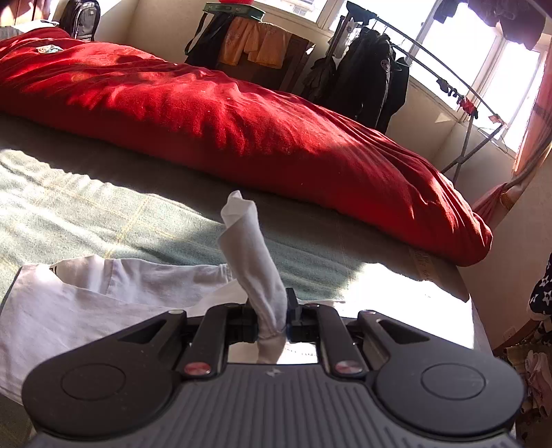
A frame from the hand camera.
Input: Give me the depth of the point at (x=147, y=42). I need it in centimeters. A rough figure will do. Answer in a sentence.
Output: Relative to the camera, the point at (x=147, y=42) sits at a depth of 153 cm.
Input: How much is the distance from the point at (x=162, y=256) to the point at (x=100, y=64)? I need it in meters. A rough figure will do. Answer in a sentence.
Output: The direct distance between the point at (x=162, y=256) and the point at (x=100, y=64) works out to 0.64 m.
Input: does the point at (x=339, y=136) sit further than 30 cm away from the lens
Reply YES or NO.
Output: YES
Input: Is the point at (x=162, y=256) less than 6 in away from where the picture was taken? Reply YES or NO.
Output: NO
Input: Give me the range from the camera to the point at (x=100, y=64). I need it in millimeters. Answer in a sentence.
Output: Relative to the camera, the point at (x=100, y=64) sits at a depth of 479 mm.
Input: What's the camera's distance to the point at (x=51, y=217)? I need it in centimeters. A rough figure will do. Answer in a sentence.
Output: The point at (x=51, y=217) sits 24 cm from the camera.
